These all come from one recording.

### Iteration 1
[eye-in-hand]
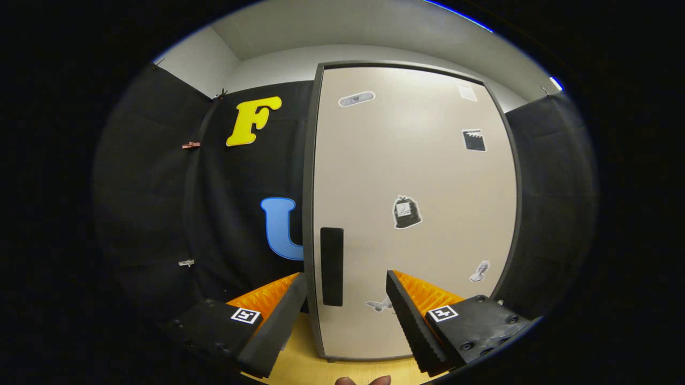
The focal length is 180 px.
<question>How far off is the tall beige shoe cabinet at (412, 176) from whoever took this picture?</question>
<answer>27.3 cm.</answer>
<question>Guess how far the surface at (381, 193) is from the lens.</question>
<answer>27.6 cm.</answer>

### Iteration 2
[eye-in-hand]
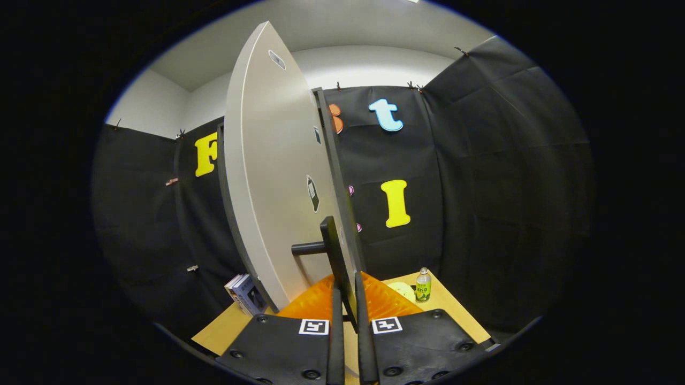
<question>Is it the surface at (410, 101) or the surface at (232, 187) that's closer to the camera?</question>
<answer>The surface at (232, 187).</answer>
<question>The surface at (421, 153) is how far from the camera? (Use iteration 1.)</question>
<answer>27.4 cm.</answer>

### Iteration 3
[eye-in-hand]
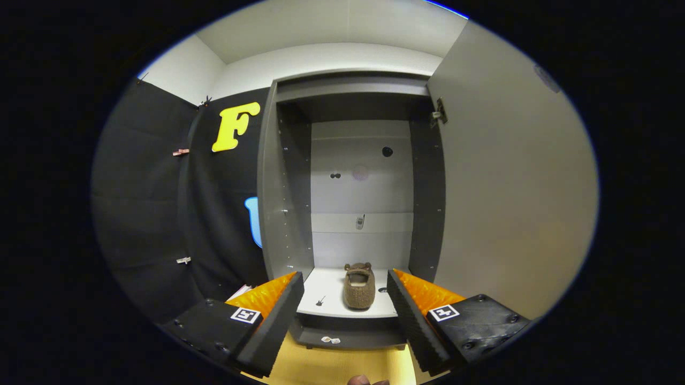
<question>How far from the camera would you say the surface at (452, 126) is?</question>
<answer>26.4 cm.</answer>
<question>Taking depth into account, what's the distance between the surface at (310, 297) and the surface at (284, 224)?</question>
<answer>23.4 cm.</answer>
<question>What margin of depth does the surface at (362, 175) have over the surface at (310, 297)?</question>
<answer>17.0 cm.</answer>
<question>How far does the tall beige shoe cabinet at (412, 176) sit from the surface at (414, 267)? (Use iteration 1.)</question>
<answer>17.7 cm.</answer>

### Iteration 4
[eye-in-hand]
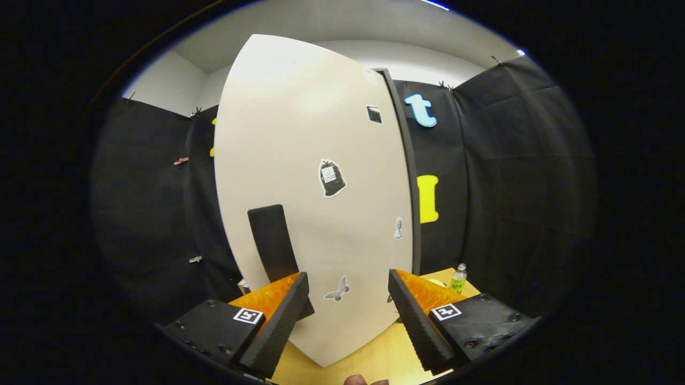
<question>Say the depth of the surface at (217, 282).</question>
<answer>71.3 cm.</answer>
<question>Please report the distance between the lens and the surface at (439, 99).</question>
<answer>75.3 cm.</answer>
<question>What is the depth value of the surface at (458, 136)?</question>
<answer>77.2 cm.</answer>
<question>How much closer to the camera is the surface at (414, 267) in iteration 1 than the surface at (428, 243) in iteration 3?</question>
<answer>14.2 cm.</answer>
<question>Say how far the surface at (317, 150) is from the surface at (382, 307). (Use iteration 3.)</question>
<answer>56.8 cm.</answer>
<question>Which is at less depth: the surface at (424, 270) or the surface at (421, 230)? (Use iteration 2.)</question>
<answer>The surface at (424, 270).</answer>
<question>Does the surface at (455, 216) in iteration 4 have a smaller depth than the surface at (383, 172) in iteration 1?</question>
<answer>No.</answer>
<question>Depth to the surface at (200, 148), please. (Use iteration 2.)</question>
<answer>77.9 cm.</answer>
